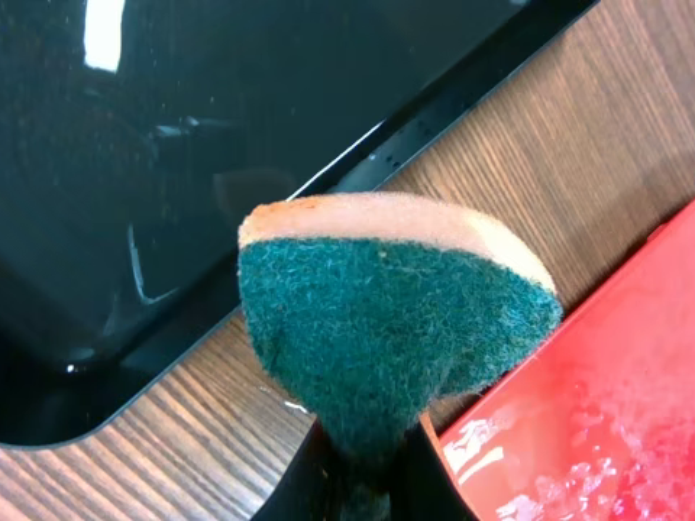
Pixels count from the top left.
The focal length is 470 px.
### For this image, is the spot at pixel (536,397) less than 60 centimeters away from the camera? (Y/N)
Y

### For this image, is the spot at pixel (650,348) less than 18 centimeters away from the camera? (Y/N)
N

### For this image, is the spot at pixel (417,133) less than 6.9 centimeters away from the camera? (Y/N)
N

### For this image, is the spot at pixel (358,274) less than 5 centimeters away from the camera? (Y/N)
N

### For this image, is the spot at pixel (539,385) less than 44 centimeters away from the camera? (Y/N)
Y

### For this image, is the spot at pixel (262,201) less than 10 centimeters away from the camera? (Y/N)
N

